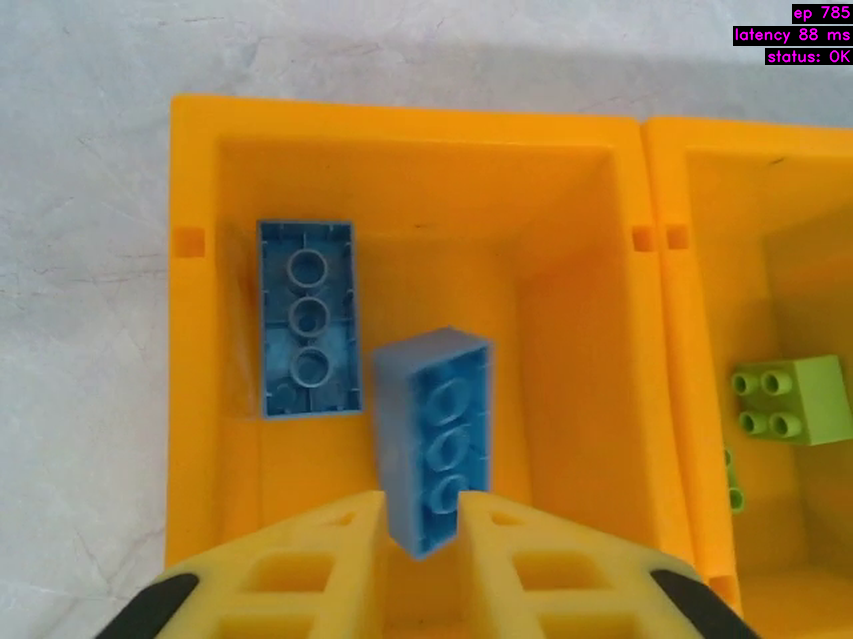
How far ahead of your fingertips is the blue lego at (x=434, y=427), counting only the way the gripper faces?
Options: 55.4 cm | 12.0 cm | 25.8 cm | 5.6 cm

5.6 cm

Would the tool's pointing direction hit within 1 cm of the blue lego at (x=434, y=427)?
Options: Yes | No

No

